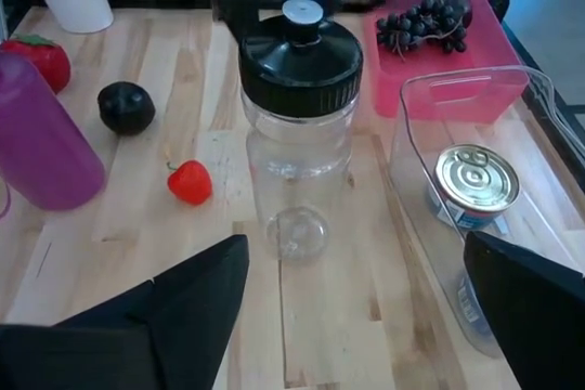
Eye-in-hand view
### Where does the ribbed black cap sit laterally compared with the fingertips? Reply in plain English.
28 mm to the left to line up with the ribbed black cap.

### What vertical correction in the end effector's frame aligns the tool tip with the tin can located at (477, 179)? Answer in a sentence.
For the arm to point straight at the tin can located at (477, 179), its up/down shift in the end effector's frame is 57 mm down.

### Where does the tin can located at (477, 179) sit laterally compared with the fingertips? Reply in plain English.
136 mm to the right to line up with the tin can located at (477, 179).

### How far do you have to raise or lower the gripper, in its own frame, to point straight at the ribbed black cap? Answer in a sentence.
Jog 59 mm up.

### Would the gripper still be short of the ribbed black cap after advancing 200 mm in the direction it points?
Nope

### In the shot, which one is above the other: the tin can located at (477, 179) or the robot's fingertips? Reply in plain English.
The tin can located at (477, 179) appears above the robot's fingertips in the shot.

